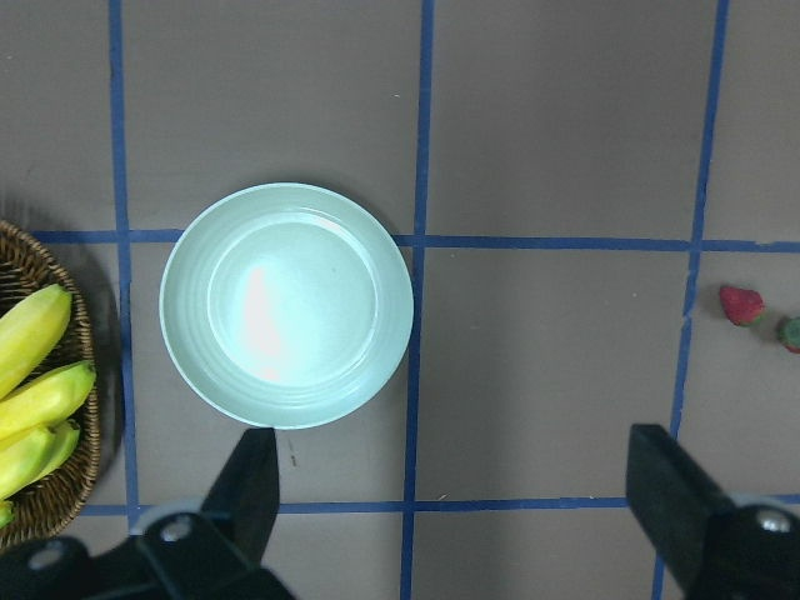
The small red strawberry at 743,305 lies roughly 44 cm from the fingertips.
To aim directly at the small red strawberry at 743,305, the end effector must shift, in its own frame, down.
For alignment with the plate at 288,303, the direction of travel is left.
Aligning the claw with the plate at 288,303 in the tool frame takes 12 cm to the left and 3 cm down.
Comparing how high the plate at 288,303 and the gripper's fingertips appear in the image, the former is higher.
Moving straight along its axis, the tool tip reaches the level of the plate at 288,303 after 32 cm.
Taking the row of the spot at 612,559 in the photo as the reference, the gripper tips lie above it.
